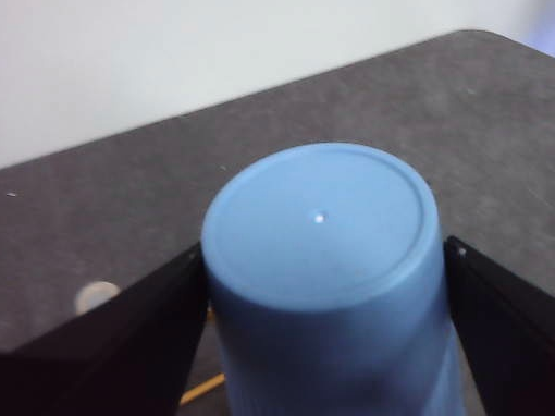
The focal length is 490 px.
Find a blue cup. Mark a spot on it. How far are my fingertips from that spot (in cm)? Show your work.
Where the fingertips would meet: at (327, 255), depth ≈ 13.3 cm
Blue cup: at (321, 239), depth ≈ 10.7 cm
Forward = object depth − fingertip depth = 10.7 − 13.3 = -2.6 cm
Right of the fingertips ≈ -0.1 cm
Down from the fingertips ≈ -0.9 cm
Straight-line distance = √(forward² + right² + down²) = √((-2.6)² + (-0.1)² + (-0.9)²) = 2.8 cm
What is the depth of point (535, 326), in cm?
8.6
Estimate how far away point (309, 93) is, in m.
0.698
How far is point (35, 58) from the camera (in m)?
0.523
